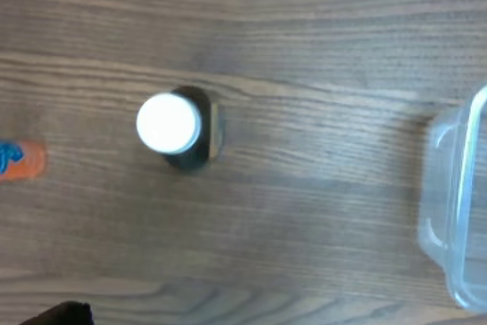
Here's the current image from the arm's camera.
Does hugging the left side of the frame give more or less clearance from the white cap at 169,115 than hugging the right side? less
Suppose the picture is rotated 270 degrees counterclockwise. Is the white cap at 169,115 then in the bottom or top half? top
